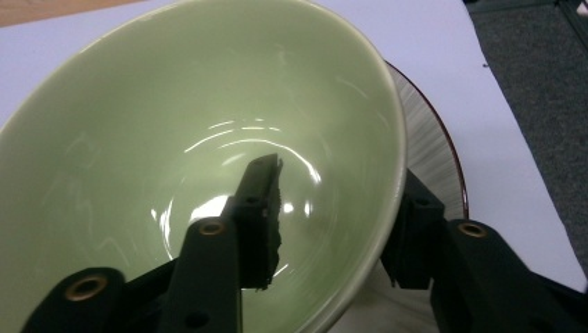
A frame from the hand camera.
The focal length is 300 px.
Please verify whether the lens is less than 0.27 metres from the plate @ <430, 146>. Yes
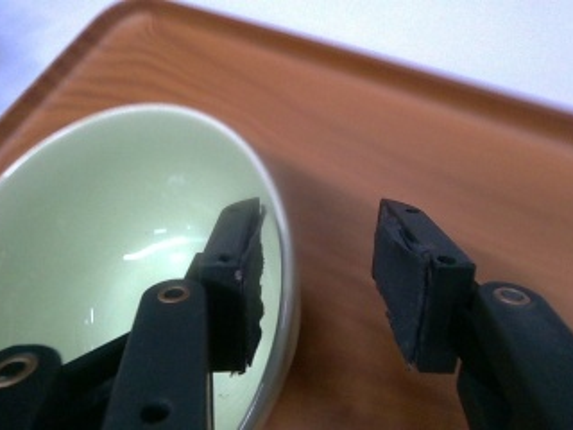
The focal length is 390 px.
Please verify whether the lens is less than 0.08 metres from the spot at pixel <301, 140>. No
